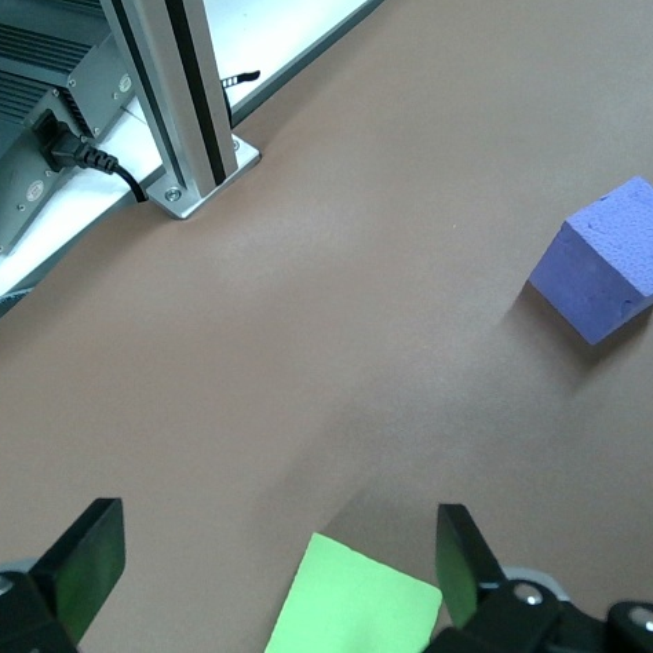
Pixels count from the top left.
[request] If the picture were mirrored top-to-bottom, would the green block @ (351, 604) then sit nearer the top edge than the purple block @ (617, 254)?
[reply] yes
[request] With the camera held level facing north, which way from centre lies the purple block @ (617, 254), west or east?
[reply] east
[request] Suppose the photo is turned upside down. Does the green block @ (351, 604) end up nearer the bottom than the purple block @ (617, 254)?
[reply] no
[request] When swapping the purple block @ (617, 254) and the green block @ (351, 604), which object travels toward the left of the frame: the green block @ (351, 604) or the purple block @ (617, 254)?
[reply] the purple block
